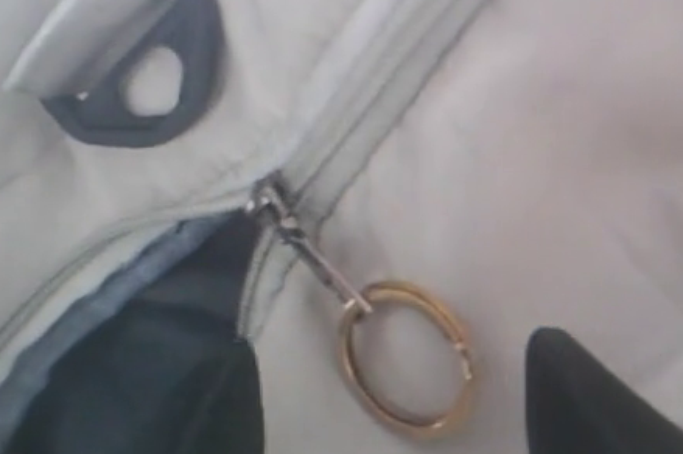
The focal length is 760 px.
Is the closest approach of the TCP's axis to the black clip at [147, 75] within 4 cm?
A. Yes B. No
B

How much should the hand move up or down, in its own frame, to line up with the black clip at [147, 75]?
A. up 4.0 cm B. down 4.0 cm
A

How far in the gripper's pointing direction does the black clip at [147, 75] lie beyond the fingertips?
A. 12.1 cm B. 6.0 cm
B

